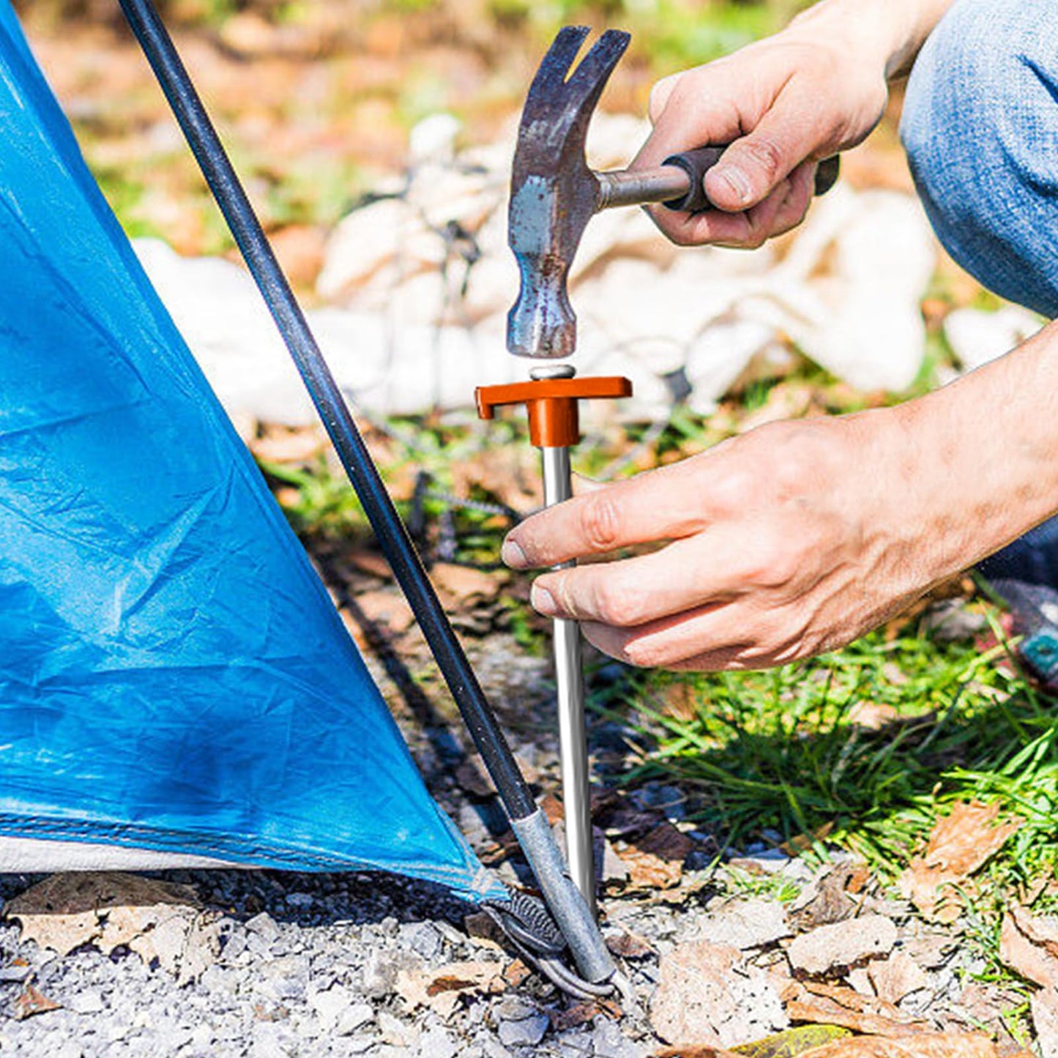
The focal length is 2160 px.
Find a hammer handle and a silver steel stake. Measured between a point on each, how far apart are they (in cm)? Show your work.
Hammer handle: at (682, 181), depth ≈ 89.7 cm
Silver steel stake: at (572, 686), depth ≈ 88.6 cm
Difference in the image plane ≈ 21.4 cm
Depth difference = 89.7 - 88.6 = 1.1 cm
Total distance = √(difference in the image plane² + depth difference²) = √(21.4² + 1.1²) = 21.4 cm
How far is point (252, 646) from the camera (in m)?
0.87
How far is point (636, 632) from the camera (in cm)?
80.2
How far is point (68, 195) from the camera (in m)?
0.83
